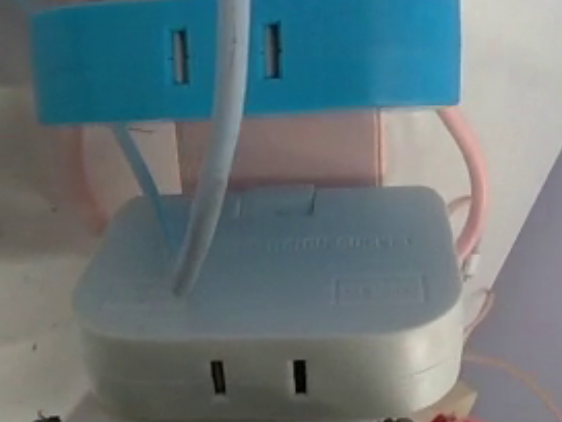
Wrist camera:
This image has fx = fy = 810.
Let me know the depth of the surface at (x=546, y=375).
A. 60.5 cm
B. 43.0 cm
A
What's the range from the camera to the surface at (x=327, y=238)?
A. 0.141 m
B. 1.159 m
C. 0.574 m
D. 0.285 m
A
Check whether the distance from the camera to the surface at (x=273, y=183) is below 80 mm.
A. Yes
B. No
B
